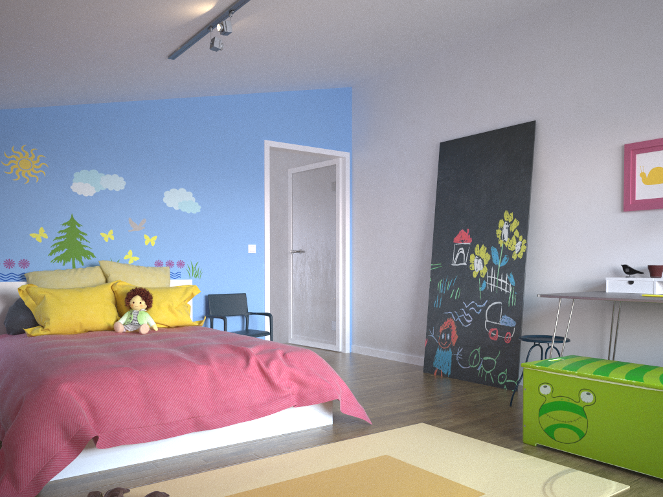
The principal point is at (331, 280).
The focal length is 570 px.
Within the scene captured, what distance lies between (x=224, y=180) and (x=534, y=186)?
268 cm

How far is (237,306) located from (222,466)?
2716mm

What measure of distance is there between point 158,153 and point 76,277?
130 centimetres

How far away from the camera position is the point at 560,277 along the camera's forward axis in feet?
13.7

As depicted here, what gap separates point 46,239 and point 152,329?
116 cm

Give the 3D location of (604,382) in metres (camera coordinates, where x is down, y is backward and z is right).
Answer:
(0.47, -2.62, 1.25)

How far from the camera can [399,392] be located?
418cm

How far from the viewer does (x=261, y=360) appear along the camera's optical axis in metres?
3.13

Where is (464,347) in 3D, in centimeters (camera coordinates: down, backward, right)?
(55, -464, 108)

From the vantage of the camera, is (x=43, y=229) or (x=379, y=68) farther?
(x=379, y=68)

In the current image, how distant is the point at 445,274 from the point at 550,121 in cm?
145

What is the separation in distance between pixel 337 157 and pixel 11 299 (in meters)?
3.38

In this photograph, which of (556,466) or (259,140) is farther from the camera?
(259,140)

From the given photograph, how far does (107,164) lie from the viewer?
4628 mm

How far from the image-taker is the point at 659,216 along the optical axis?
11.9ft

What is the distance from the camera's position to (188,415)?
2758 mm

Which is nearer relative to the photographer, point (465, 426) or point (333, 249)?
point (465, 426)

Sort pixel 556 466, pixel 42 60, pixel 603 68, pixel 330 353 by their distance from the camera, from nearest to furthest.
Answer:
pixel 556 466 < pixel 42 60 < pixel 603 68 < pixel 330 353

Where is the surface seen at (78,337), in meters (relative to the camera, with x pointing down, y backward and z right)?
(0.37, -3.71, -1.64)

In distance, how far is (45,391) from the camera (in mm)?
2493

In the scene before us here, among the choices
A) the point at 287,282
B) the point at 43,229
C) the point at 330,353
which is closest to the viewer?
the point at 43,229

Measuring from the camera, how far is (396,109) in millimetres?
5538

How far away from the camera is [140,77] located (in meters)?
4.02
